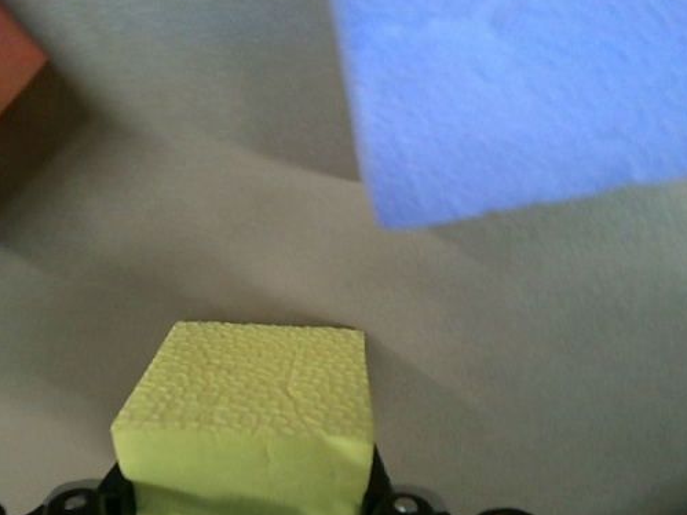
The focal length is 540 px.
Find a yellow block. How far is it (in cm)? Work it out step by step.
Position in the image: (244, 433)
Opposite edges: (117, 458), (371, 458)
Span in pixels = 371 − 117 = 254 px
Real span ≈ 5.8 cm
Depth = focal length × real span / span in pixels = 540 × 5.8 / 254 = 12.3 cm
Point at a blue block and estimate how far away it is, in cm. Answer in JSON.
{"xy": [527, 68], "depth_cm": 13.2}
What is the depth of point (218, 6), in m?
0.143
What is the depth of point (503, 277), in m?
0.159
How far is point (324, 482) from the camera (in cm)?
12.1
